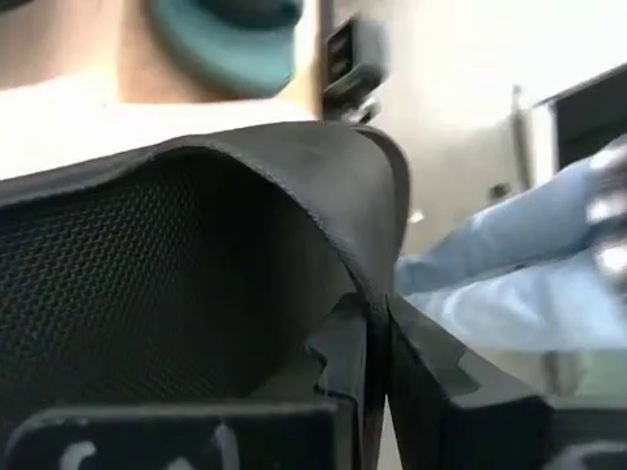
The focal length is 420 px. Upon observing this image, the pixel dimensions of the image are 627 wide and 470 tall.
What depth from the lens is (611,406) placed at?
1.33 inches

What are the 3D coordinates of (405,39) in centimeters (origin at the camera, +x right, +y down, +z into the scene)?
(38.5, -81.5, 175.1)

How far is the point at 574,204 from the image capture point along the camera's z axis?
722mm

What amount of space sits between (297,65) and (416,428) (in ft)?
1.00

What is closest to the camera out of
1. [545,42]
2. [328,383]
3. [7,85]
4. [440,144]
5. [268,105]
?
[328,383]

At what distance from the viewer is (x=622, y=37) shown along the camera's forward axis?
75.86 inches

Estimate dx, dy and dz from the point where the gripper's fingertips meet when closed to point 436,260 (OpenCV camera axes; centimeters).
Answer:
(29.3, 4.4, 93.2)

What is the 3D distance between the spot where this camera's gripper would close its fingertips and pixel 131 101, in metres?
0.21

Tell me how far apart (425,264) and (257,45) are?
2.910 feet

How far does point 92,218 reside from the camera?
0.10 metres

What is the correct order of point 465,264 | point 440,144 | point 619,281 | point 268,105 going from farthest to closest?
1. point 440,144
2. point 465,264
3. point 619,281
4. point 268,105

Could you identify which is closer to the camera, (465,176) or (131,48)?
(131,48)

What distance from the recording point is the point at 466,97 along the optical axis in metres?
1.92

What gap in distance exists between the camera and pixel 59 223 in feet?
0.32

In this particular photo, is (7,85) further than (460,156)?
No

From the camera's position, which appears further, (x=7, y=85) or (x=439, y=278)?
(x=439, y=278)

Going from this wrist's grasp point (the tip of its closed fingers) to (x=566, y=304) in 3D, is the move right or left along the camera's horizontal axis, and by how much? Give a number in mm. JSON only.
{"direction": "right", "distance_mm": 392}

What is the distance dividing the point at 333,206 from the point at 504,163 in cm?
211.5

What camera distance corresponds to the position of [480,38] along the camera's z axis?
207.2 cm

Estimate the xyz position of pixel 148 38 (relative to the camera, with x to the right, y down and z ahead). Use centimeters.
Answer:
(-10.3, -12.3, 26.8)

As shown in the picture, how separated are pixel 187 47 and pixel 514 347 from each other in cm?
74.8

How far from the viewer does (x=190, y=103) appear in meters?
0.27

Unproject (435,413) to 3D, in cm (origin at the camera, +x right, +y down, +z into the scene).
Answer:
(1.7, 2.6, 5.9)

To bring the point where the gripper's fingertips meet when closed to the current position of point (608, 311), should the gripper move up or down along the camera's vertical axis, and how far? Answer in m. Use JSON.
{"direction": "down", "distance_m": 0.097}

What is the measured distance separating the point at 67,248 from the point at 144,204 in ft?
0.07

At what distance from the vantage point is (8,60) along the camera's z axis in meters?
0.23

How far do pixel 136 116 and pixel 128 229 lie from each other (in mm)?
147
